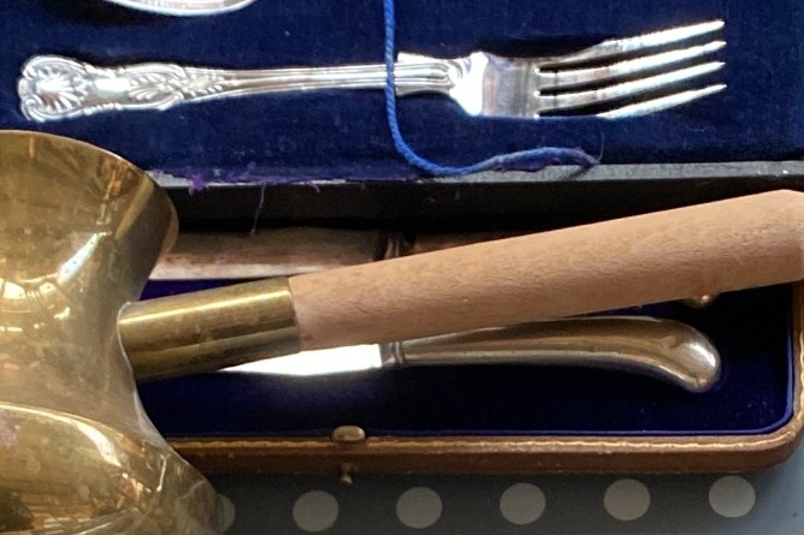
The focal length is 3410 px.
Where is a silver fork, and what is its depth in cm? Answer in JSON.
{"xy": [461, 81], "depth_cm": 72.9}
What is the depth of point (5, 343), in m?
0.658
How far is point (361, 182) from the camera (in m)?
0.710
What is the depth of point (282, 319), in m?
0.676
